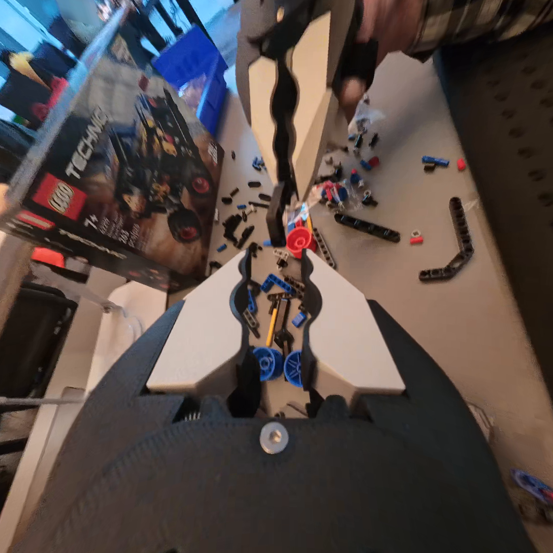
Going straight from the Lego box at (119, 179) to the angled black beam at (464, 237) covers 33.1 centimetres.
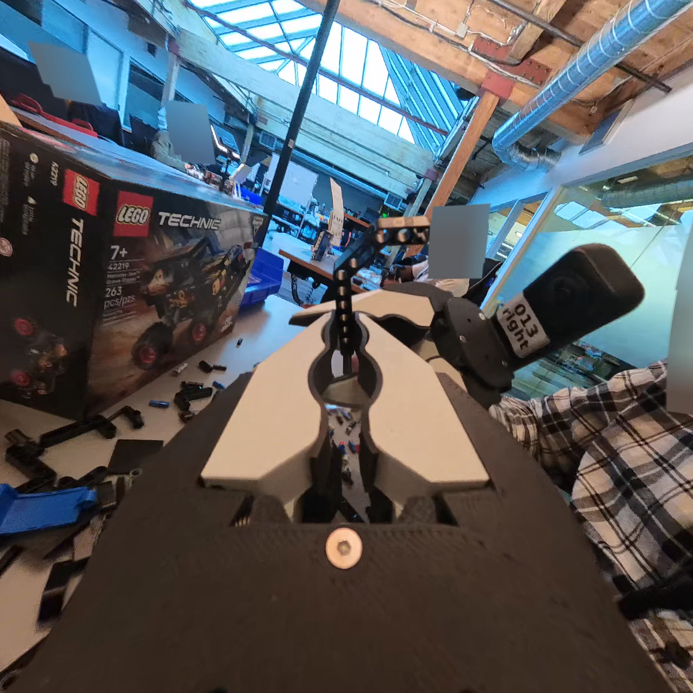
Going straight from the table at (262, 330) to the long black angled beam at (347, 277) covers 44.0 centimetres.
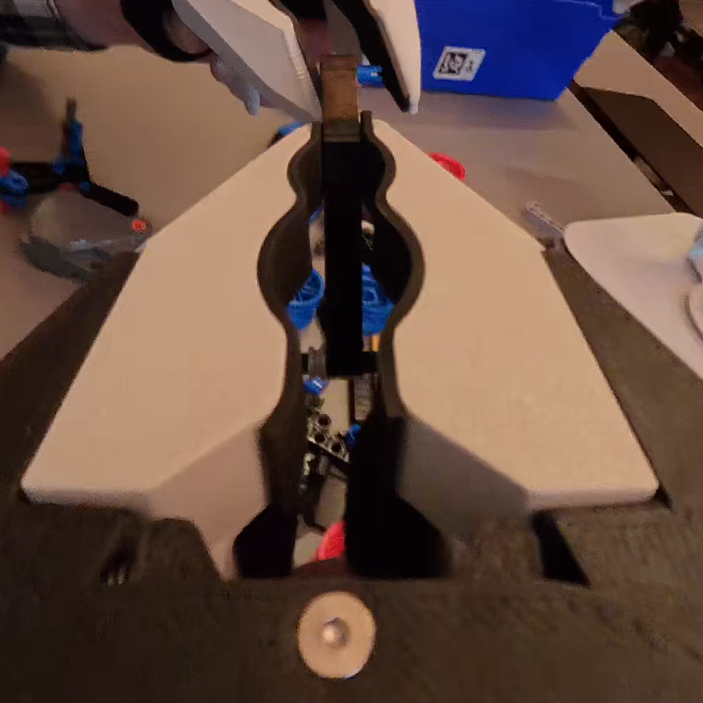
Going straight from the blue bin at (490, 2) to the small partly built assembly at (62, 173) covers 34.3 centimetres.
